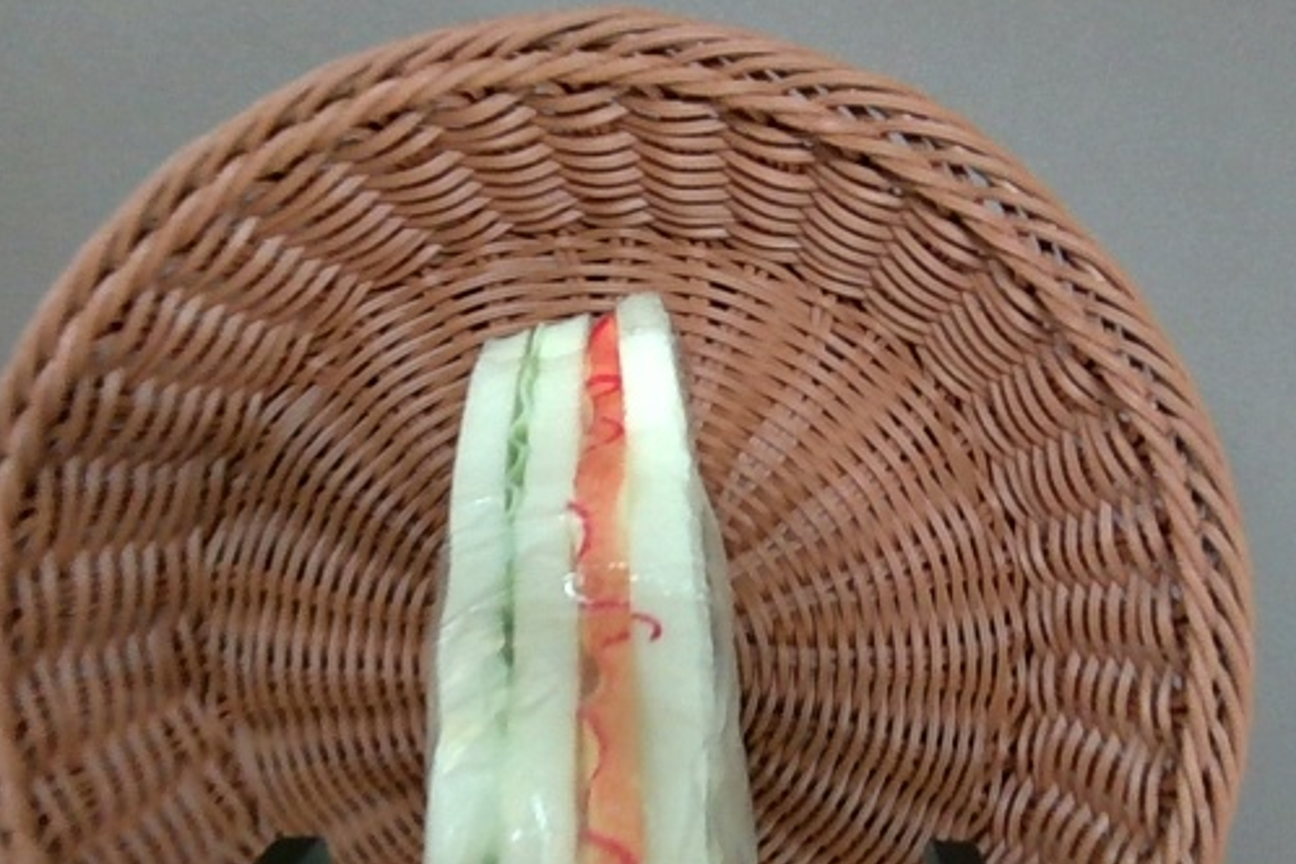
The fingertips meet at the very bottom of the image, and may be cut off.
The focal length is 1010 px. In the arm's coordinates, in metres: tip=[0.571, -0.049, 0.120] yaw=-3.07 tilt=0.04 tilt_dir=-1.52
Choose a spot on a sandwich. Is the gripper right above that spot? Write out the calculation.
Sandwich: at (576, 703)
Going straight down, the gripper lands at: (634, 857)
Offset right in the picture ~ -0.009 m
Offset up in the picture ~ 0.024 m
Picture right, in the arm's axes = (cos(yaw), sin(yaw)) = (cos(-3.07), sin(-3.07)) = (-0.997, -0.072)
Picture up, in the arm's axes = (-sin(yaw), cos(yaw)) = (0.072, -0.997)
Move = offset right * picture right + offset up * picture up = -0.009 * (-0.997, -0.072) + 0.024 * (0.072, -0.997) = (0.011, -0.023) m
Target = tip + move = (0.571, -0.049) + (0.011, -0.023) = (0.582, -0.072) m
Distance to move = sqrt(0.011**2 + (-0.023)**2) = 0.025 m
Lined up (within 0.02 m)? 0.025 >= 0.02, so no
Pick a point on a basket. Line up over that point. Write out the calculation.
Basket: at (990, 547)
Going straight down, the gripper lands at: (634, 857)
Offset right in the picture ~ 0.088 m
Offset up in the picture ~ 0.034 m
Picture right, in the arm's axes = (cos(yaw), sin(yaw)) = (cos(-3.07), sin(-3.07)) = (-0.997, -0.072)
Picture up, in the arm's axes = (-sin(yaw), cos(yaw)) = (0.072, -0.997)
Move = offset right * picture right + offset up * picture up = 0.088 * (-0.997, -0.072) + 0.034 * (0.072, -0.997) = (-0.085, -0.040) m
Target = tip + move = (0.571, -0.049) + (-0.085, -0.040) = (0.486, -0.089) m
Distance to move = sqrt((-0.085)**2 + (-0.040)**2) = 0.094 m
Lined up already (within 0.02 m)? 0.094 >= 0.02, so no
